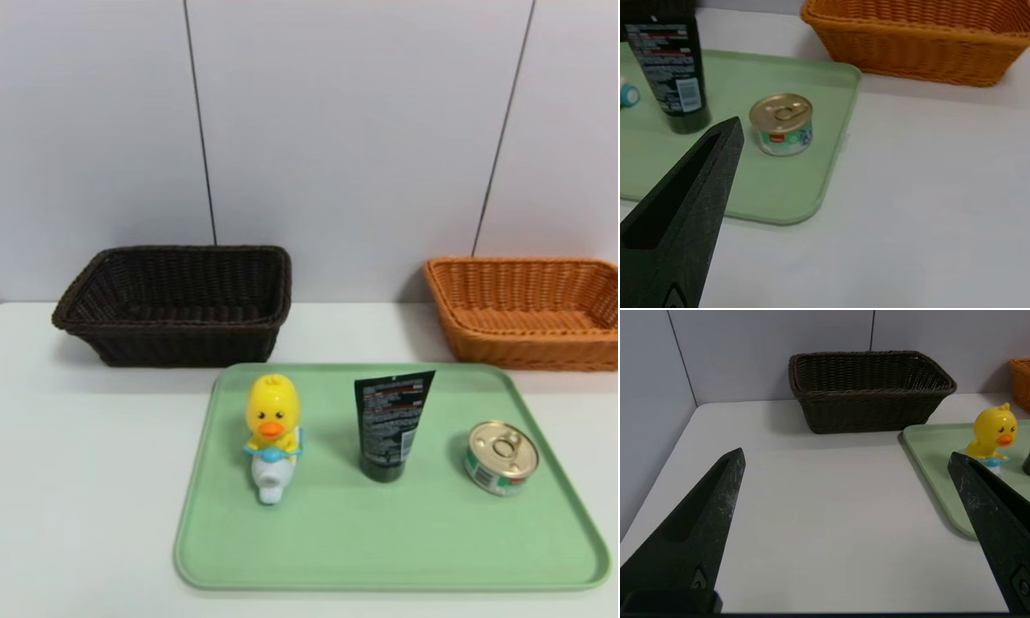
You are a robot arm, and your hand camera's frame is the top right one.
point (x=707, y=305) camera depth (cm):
30.1
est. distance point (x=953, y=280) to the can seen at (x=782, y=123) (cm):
21.6
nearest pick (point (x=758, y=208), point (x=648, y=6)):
point (x=758, y=208)
